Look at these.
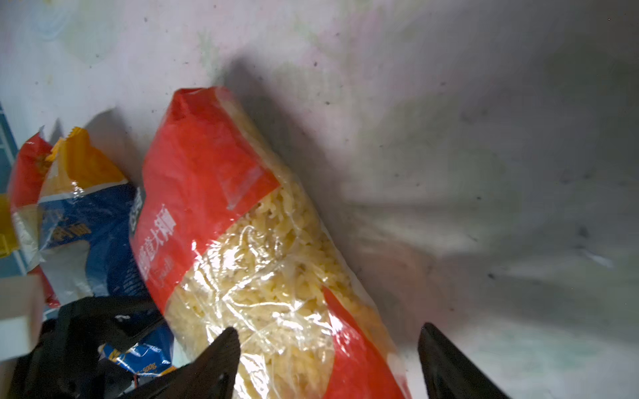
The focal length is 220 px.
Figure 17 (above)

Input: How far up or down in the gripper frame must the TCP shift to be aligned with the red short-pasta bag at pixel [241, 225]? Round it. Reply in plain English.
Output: The red short-pasta bag at pixel [241, 225] is 3 cm up.
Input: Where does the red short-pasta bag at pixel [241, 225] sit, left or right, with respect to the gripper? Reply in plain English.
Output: I'd say left.
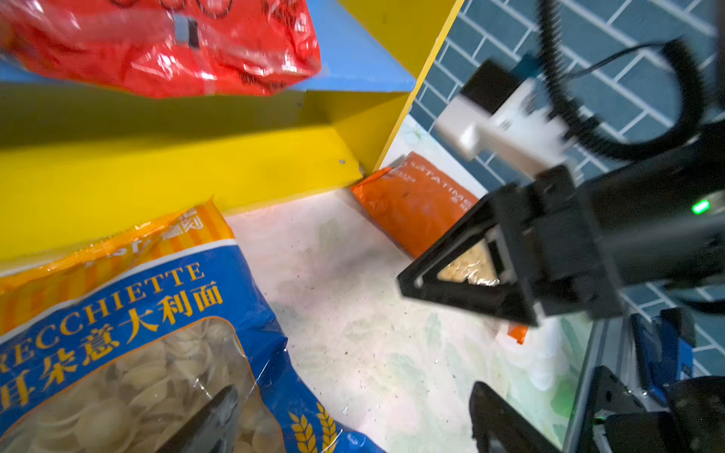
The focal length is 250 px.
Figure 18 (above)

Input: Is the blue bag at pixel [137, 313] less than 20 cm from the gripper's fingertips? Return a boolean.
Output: true
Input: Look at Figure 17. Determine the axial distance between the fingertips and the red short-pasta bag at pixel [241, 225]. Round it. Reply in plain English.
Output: 3 cm or so.
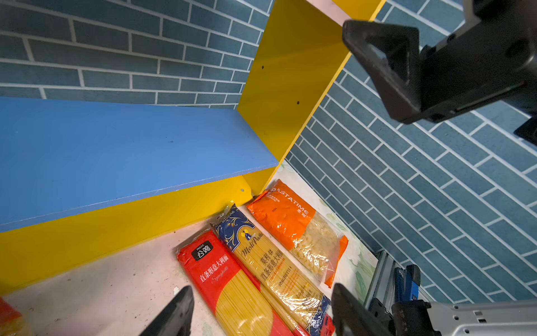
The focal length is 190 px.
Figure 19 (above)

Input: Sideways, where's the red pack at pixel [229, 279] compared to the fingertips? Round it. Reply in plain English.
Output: 6 cm left.
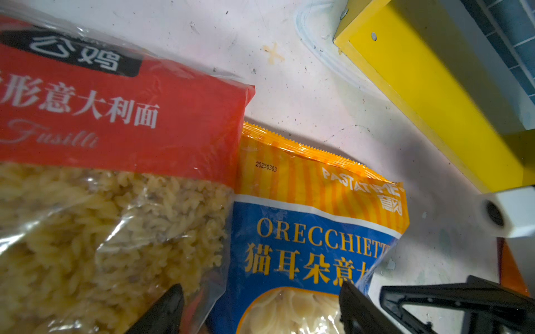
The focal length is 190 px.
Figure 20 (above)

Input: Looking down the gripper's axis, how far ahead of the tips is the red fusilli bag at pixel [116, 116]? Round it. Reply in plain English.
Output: Roughly 3 cm.
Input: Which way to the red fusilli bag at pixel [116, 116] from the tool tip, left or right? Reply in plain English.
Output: That's left.
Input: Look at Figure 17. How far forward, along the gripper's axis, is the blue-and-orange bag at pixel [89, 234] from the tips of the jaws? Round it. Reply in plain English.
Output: That'd be 13 cm.
